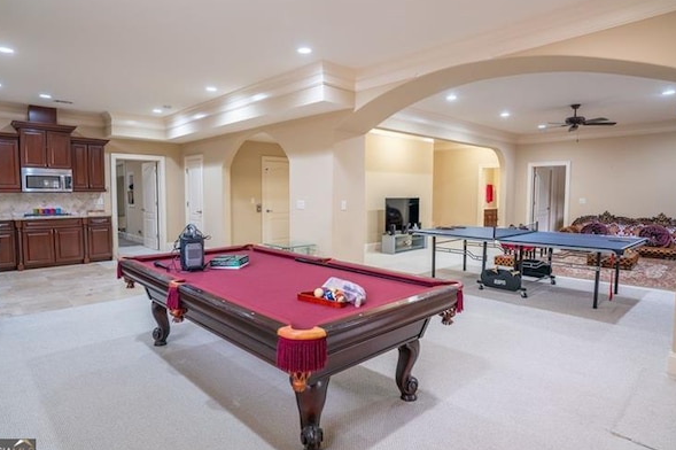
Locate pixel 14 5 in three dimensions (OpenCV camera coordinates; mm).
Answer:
(-2612, -1774, 3090)

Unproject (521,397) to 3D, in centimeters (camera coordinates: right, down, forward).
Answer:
(120, 113, 262)

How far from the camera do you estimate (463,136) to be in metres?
8.14

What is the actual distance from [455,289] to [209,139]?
6575 mm

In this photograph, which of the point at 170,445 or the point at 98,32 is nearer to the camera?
the point at 170,445

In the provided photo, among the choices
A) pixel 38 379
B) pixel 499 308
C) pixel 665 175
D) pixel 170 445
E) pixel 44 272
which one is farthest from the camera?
pixel 665 175

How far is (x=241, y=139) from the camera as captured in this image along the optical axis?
6.90 metres

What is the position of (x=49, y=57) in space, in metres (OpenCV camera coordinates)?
(-3.24, -1.88, 4.32)

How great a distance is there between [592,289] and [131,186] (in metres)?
10.5

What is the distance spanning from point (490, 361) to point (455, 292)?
1.14m

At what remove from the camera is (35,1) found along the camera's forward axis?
9.99ft

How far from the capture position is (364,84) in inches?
189

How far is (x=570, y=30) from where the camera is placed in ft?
10.5

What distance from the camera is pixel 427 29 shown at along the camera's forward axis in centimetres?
359

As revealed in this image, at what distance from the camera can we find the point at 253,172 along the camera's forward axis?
8335 millimetres

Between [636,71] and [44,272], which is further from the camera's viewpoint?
[44,272]

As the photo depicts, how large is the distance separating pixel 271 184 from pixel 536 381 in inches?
265

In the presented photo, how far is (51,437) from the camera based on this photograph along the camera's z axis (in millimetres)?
2132

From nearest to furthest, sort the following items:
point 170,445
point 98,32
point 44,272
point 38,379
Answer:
1. point 170,445
2. point 38,379
3. point 98,32
4. point 44,272

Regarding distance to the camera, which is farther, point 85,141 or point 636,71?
point 85,141

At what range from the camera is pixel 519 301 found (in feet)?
15.8

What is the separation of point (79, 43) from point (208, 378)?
11.6 ft

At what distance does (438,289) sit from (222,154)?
5.98 m
